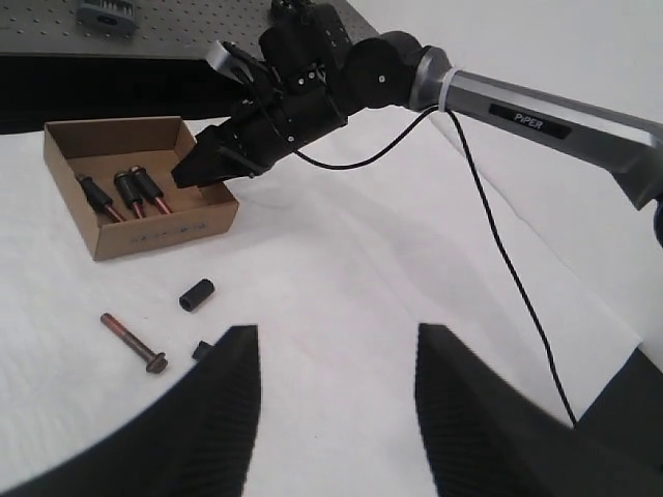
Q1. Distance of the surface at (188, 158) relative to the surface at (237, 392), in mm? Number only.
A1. 429

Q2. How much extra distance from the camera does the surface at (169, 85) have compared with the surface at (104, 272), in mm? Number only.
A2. 218

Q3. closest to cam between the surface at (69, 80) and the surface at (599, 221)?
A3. surface at (69, 80)

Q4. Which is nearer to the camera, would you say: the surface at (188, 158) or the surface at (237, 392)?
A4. surface at (237, 392)

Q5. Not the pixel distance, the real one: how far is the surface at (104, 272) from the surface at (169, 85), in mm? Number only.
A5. 327

